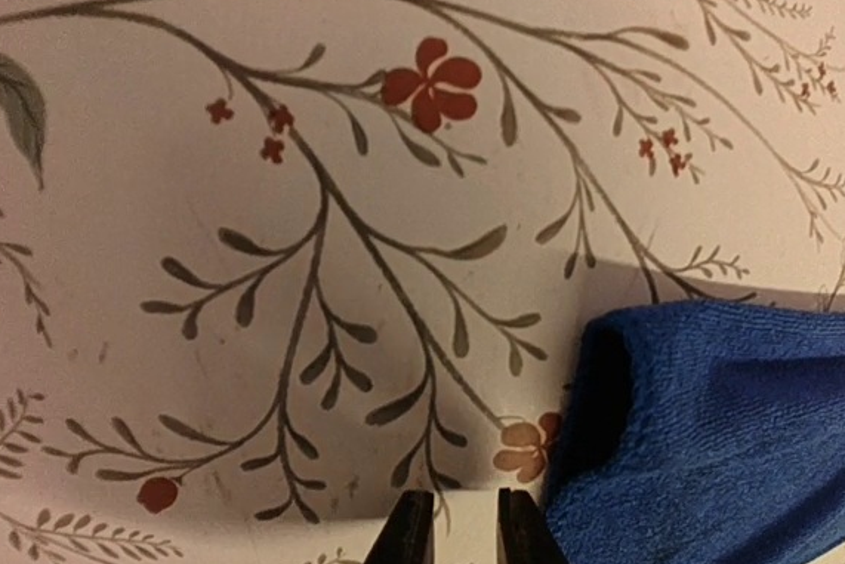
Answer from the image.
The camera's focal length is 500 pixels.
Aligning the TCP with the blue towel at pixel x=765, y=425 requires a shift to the right.
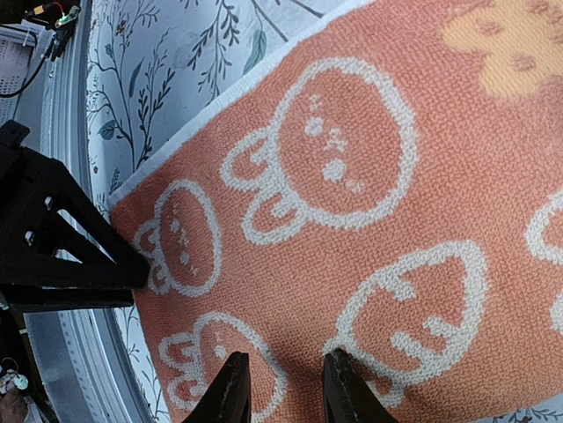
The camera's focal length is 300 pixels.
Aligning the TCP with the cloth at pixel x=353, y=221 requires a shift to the right.
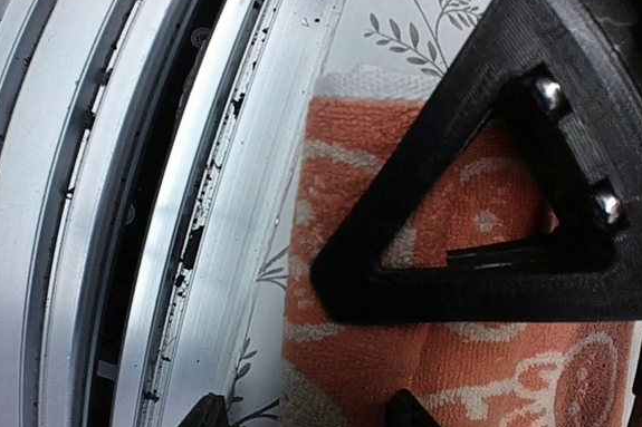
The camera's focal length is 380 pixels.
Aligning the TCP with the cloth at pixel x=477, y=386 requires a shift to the right.
